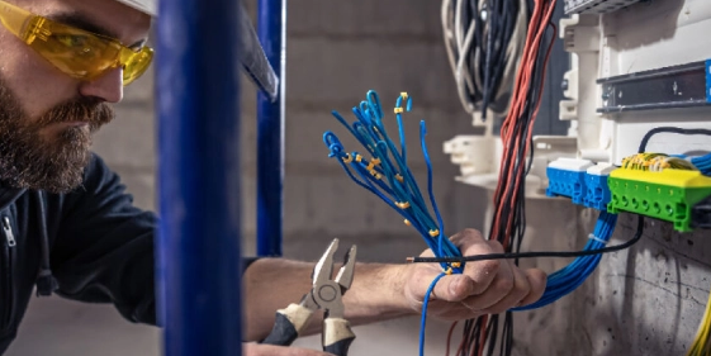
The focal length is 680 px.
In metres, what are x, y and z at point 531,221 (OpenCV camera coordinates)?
(0.33, 0.08, 1.29)

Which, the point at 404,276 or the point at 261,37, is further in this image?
the point at 261,37

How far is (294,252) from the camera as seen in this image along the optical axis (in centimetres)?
322

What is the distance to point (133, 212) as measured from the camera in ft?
4.55

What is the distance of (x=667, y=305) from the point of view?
3.02 feet

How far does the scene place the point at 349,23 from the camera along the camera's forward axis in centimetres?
322

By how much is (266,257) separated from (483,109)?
591 millimetres

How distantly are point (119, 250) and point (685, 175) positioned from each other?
997mm

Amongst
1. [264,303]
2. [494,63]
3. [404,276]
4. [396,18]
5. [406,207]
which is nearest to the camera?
[406,207]

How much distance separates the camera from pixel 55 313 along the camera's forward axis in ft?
9.11

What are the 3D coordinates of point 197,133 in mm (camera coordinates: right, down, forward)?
(-68, -19, 285)

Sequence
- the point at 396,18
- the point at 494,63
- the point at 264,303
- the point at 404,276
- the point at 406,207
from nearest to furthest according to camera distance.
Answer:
1. the point at 406,207
2. the point at 404,276
3. the point at 264,303
4. the point at 494,63
5. the point at 396,18

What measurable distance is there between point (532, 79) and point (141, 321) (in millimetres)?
880

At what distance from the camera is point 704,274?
2.72 feet

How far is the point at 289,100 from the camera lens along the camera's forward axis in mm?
3200

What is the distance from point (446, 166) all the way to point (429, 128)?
0.20 m

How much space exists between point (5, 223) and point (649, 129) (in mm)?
1020

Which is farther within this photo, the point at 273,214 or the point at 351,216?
the point at 351,216

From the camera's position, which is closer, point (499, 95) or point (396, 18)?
point (499, 95)

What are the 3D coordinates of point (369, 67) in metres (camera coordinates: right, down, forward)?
(0.06, -0.53, 3.23)

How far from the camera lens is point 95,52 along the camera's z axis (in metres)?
0.88

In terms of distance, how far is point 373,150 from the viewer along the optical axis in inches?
27.8

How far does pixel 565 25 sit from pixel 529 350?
659 millimetres
